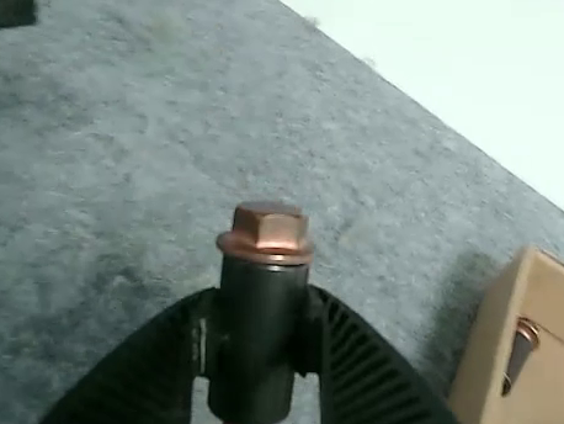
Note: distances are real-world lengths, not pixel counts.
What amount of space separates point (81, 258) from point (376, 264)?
0.496 ft

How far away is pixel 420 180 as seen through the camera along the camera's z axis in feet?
1.24

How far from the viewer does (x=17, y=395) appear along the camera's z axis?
0.611 ft

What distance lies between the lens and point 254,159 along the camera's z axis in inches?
12.57

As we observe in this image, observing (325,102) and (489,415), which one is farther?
(325,102)

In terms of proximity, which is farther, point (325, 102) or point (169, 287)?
point (325, 102)

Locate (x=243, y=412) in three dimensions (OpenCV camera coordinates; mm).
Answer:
(-8, 43, 122)

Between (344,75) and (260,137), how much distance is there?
0.14 m

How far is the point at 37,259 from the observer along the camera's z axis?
22.2 cm

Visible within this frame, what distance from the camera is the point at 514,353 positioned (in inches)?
10.64

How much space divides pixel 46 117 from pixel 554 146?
35.2 cm

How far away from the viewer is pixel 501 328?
24.8cm

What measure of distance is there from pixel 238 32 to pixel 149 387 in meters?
0.36

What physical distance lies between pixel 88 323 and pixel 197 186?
9.6cm

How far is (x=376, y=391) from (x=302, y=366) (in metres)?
0.03

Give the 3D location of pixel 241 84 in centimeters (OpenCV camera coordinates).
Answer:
(-2.7, -8.5, 36.9)

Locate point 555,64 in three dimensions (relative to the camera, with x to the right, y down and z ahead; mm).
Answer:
(196, -105, 393)

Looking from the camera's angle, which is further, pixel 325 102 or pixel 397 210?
pixel 325 102

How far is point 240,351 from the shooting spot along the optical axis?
120mm

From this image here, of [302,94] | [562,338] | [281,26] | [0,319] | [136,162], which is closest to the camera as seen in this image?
[0,319]

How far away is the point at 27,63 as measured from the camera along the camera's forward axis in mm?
297

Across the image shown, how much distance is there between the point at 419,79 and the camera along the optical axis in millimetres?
450

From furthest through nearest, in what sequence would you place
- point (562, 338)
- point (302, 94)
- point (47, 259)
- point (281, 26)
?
1. point (281, 26)
2. point (302, 94)
3. point (562, 338)
4. point (47, 259)
